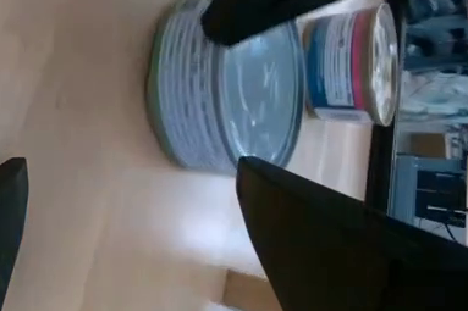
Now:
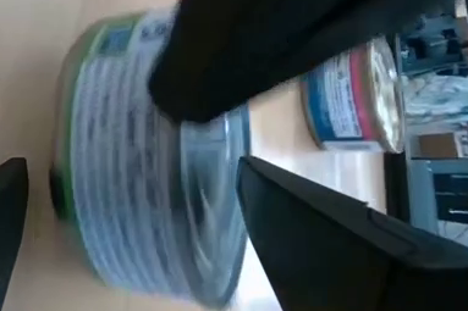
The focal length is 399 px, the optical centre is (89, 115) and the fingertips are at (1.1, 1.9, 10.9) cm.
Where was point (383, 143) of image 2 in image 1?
[372, 114]
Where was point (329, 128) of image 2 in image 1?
[323, 95]
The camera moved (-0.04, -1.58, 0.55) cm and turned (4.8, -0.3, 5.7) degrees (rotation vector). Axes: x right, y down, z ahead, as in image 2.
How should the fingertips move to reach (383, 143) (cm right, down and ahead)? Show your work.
In image 1: (372, 114)
Lens distortion: small
With the camera's turn undone = (372, 114) rotated by (-4.8, 0.3, -5.7) degrees = (375, 119)
Parallax in y = 119 − 143 = -24 px
Pixels from centre = 119 − 115 = 4 px
Depth = (focal length × move down − pixels from centre × move ahead) / parallax = (399 × (-1.58) − 4 × 0.55) / (-24) = (-630.42 − 2.2) / (-24) = -632.62 / (-24) = 26.4 cm
Right of the camera ≈ 19.7 cm
Down from the camera ≈ 1.9 cm
Offset = (right, down, depth) − fingertips = (19.7, 1.9, 26.4) − (1.1, 1.9, 10.9) = (18.6, 0.0, 15.5) cm
Would the fingertips close on that exact spot? no
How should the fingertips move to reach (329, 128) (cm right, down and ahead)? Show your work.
In image 1: (323, 95)
Lens distortion: small
With the camera's turn undone = (323, 95) rotated by (-4.8, 0.3, -5.7) degrees = (324, 105)
Parallax in y = 105 − 128 = -23 px
Pixels from centre = 105 − 115 = -10 px
Depth = (focal length × move down − pixels from centre × move ahead) / parallax = (399 × (-1.58) − (-10) × 0.55) / (-23) = (-630.42 − (-5.5)) / (-23) = -624.92 / (-23) = 27.2 cm
Right of the camera ≈ 16.6 cm
Down from the camera ≈ 0.9 cm
Offset = (right, down, depth) − fingertips = (16.6, 0.9, 27.2) − (1.1, 1.9, 10.9) = (15.5, -1.0, 16.3) cm
Would the fingertips close on that exact spot? no
